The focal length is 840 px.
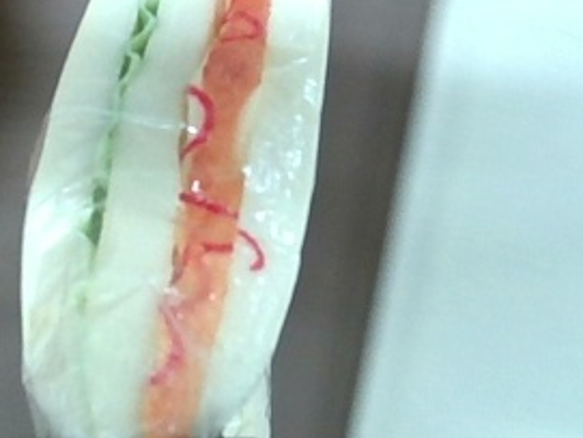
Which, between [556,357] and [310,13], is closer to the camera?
[310,13]

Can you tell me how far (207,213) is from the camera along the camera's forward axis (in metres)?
0.137

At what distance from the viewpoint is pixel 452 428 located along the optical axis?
35.7cm

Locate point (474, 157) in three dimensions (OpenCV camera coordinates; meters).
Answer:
(0.067, -0.023, 0.316)

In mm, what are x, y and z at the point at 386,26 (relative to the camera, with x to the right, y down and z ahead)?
(34, -69, 299)

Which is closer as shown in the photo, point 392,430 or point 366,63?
point 366,63

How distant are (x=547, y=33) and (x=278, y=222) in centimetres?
19.7

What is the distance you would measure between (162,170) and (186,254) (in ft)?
0.052

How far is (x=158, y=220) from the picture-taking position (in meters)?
0.136

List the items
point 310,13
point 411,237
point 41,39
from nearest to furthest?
point 310,13 → point 41,39 → point 411,237

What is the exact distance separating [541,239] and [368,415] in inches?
3.88

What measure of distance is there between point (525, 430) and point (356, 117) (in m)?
0.150

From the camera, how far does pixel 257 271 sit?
13.6 cm

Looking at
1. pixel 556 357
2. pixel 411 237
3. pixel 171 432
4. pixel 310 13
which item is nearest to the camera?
pixel 171 432

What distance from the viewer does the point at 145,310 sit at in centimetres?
13.0

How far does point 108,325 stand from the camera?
128mm

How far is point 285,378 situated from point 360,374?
30mm

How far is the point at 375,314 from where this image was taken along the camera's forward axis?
0.339 meters

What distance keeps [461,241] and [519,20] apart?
86 millimetres

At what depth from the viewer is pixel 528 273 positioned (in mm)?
334

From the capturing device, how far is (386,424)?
0.354 m

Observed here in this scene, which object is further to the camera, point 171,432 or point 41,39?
point 41,39

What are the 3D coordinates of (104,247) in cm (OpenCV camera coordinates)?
(-3.0, 0.5, 13.3)
